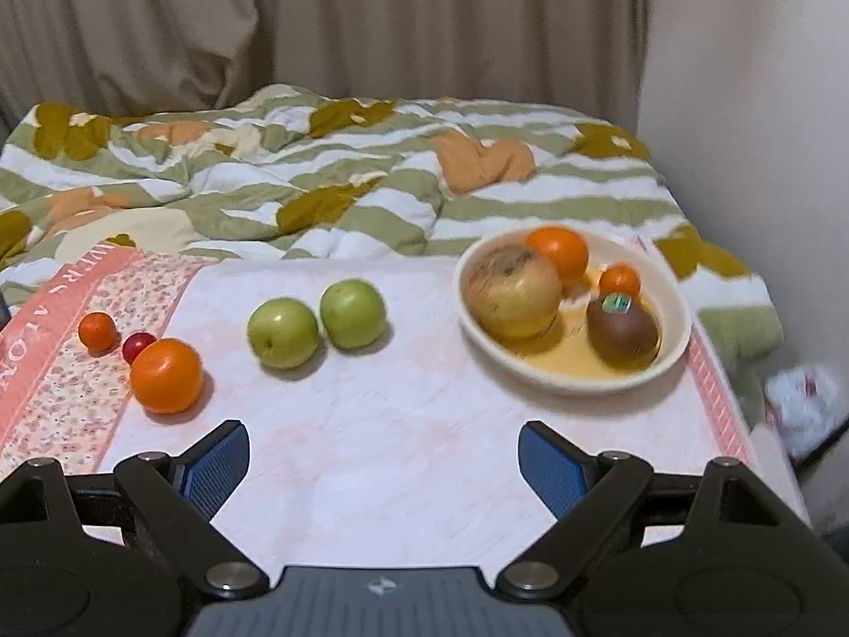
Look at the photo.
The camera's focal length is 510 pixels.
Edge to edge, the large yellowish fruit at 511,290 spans 74 millimeters.
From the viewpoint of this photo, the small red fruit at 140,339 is 392 millimeters away.
